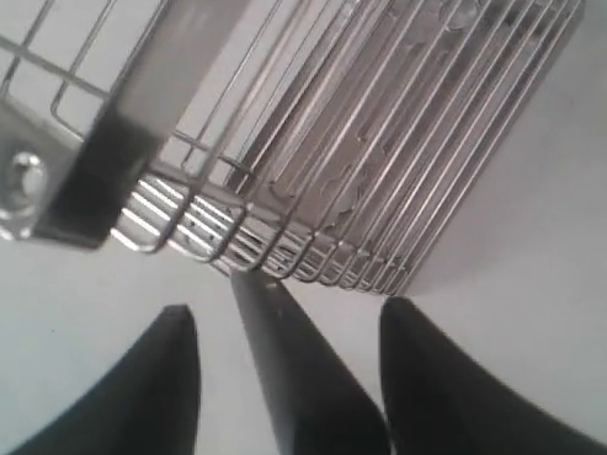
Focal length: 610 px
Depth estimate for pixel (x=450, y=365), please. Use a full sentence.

In camera coordinates, pixel (x=450, y=365) has a depth of 9.1 cm.

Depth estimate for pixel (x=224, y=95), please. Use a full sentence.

In camera coordinates, pixel (x=224, y=95) has a depth of 35.4 cm.

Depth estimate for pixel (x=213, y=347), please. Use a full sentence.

In camera coordinates, pixel (x=213, y=347) has a depth of 30.5 cm.

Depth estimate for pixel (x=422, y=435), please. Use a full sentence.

In camera coordinates, pixel (x=422, y=435) has a depth of 9.1 cm.

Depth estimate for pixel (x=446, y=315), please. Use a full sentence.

In camera coordinates, pixel (x=446, y=315) has a depth of 27.0 cm.

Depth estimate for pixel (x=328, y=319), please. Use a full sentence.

In camera coordinates, pixel (x=328, y=319) has a depth of 28.8 cm.

